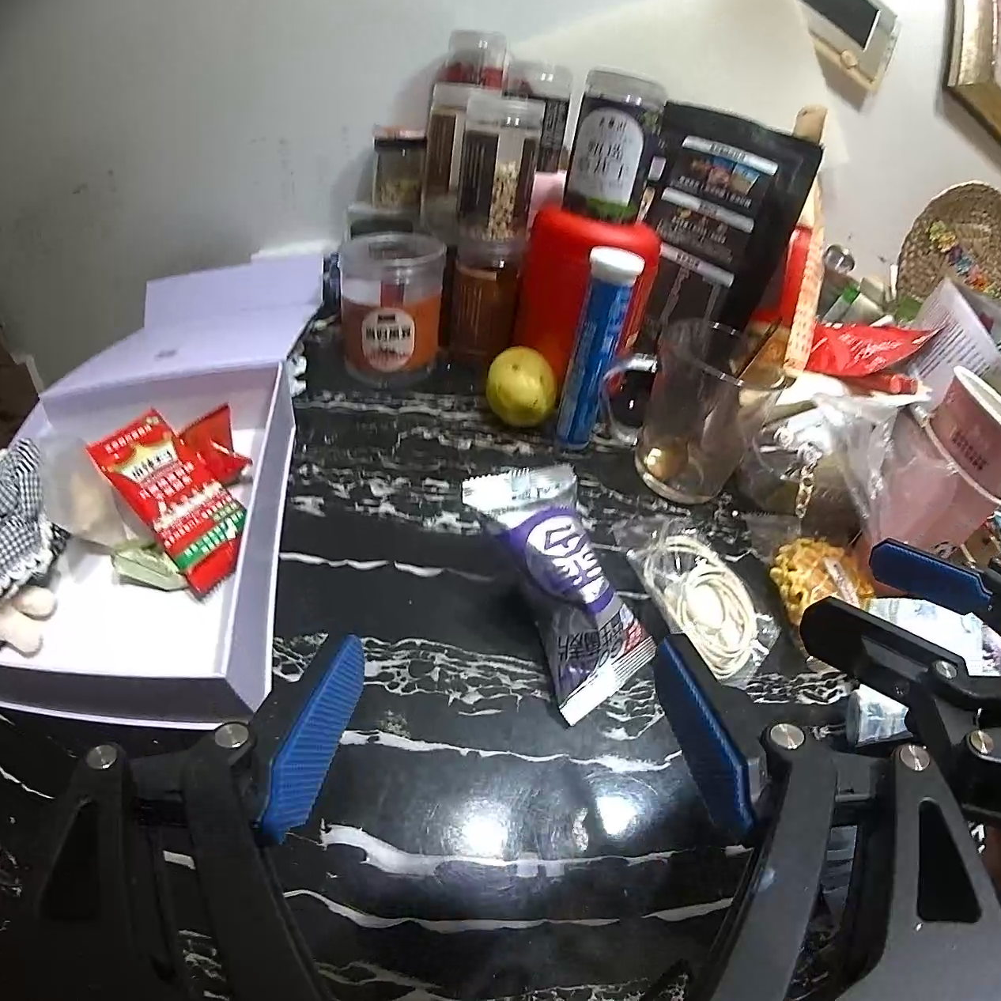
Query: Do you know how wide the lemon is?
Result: 52 mm.
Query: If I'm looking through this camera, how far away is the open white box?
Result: 210 mm.
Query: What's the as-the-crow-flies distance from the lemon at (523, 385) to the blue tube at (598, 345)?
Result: 62 mm.
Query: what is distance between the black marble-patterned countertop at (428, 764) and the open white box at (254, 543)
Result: 131 mm.
